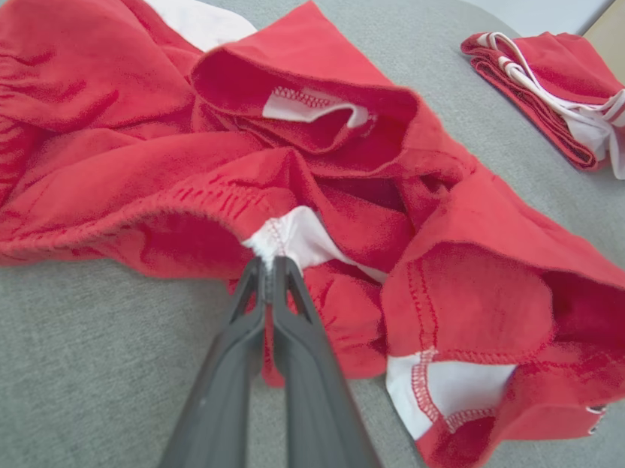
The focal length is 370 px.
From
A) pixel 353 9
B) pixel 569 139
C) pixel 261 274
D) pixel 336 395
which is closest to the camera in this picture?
pixel 336 395

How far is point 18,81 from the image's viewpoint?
0.108 metres

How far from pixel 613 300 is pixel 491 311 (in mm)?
43

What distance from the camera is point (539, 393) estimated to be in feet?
0.417

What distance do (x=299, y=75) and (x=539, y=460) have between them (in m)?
0.177

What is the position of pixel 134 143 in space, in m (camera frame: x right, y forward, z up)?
(-0.066, 0.128, 0.033)

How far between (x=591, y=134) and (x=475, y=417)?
26.5 centimetres

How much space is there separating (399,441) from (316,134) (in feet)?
0.369

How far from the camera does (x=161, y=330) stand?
0.374ft

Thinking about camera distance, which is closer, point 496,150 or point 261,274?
point 261,274

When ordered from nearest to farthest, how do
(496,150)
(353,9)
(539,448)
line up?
(539,448)
(496,150)
(353,9)

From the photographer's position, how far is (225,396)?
0.061 m

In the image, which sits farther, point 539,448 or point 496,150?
point 496,150

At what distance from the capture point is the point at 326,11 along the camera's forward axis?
0.309 m

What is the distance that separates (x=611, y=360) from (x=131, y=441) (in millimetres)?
157

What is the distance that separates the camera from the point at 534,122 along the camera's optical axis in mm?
316

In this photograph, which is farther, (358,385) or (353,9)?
(353,9)

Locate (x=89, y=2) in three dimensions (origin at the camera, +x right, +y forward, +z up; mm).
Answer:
(-77, 116, 81)

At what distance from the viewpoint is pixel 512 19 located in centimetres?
93.5

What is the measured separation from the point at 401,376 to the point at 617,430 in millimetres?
128

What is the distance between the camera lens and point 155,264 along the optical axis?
12.0 centimetres

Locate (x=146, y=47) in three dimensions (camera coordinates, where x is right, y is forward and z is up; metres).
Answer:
(-0.062, 0.131, 0.071)

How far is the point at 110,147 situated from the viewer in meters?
0.126
